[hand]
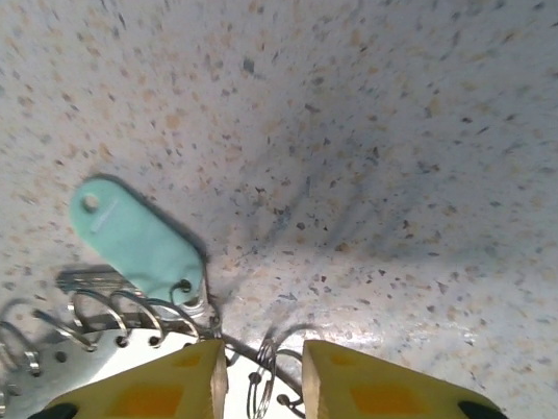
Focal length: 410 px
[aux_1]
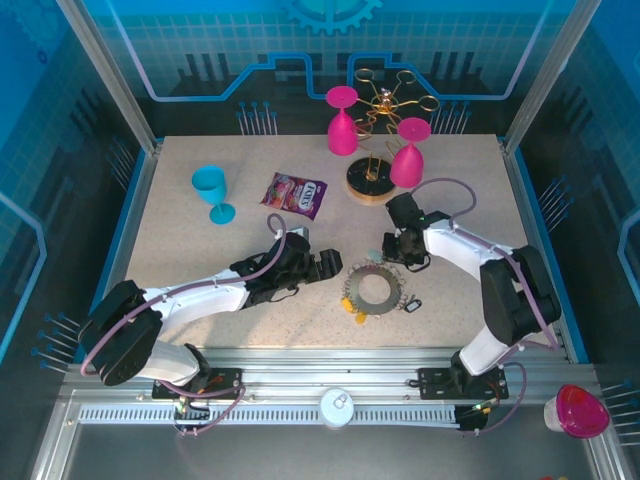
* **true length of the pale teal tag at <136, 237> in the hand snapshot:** 5.0 cm
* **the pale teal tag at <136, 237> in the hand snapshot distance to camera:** 12.6 cm
